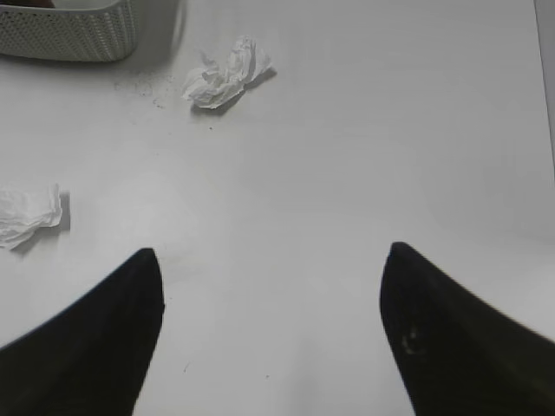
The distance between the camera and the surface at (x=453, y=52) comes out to 48.0 centimeters.
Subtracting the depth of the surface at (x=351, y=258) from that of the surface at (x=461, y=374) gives -32.2 centimeters.
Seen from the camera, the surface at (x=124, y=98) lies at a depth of 42.5 centimeters.
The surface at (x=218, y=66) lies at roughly 40.7 centimeters from the camera.
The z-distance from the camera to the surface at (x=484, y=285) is 40.6 centimeters.
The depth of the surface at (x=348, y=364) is 37.3 centimeters.
